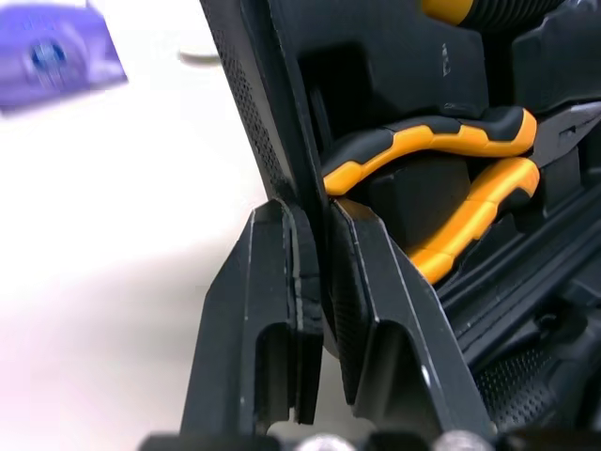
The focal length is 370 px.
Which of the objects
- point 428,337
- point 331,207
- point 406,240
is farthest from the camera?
point 406,240

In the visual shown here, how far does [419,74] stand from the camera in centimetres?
9.8

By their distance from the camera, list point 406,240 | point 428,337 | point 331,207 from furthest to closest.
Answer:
point 406,240 → point 331,207 → point 428,337

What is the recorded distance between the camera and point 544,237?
0.478 ft

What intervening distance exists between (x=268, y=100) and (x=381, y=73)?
0.03 m

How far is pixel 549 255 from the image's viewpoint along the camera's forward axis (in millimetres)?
143

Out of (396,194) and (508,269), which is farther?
(508,269)

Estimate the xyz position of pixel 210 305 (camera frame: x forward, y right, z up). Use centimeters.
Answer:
(6.1, -1.5, -1.3)

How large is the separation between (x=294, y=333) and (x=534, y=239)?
0.413ft

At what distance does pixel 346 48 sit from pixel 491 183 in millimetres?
69

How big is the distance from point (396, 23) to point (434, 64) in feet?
0.05

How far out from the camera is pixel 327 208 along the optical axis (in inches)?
3.27

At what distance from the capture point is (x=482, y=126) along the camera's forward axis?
0.365 feet

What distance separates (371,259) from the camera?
66 millimetres

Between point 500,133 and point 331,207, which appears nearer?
point 331,207

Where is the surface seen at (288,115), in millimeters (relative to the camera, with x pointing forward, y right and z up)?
(79, -3, 23)

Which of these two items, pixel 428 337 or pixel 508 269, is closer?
pixel 428 337

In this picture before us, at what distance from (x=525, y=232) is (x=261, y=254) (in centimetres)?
12.2

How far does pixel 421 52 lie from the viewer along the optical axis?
0.322 ft

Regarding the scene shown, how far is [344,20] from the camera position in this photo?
89mm

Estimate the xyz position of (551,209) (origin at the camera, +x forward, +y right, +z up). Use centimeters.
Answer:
(15.0, 10.3, 0.6)

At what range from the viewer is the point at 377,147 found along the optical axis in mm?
91

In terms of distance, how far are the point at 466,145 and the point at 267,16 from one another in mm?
70
